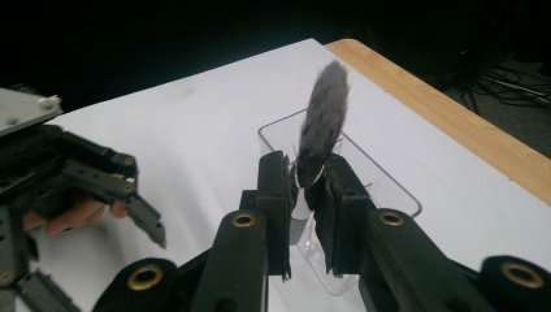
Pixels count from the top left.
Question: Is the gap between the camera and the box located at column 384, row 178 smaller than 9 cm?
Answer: no

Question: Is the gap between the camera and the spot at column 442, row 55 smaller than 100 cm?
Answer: no

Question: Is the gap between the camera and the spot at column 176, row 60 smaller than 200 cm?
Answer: yes

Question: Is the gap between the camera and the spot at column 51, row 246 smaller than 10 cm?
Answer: no

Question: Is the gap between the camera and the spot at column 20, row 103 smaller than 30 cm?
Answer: yes

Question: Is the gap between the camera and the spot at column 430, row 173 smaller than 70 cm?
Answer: yes

